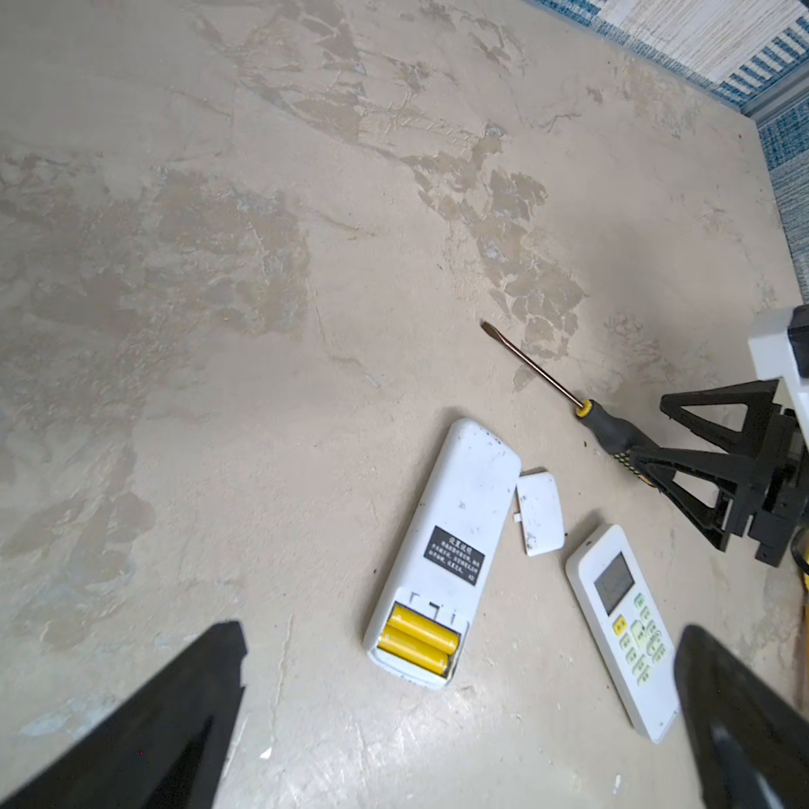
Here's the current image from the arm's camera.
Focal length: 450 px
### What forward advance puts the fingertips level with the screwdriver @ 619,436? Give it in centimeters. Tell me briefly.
22.7 centimeters in the pointing direction.

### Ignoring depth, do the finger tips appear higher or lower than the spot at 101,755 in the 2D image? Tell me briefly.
In the 2D image, the finger tips appear higher than the spot at 101,755.

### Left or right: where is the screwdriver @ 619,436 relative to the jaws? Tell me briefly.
Easy: right.

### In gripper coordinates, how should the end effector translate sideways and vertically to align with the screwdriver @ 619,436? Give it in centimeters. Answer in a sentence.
You'd move 12.6 centimeters to the right and 9.3 centimeters down.

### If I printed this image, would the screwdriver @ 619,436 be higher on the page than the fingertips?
Yes.

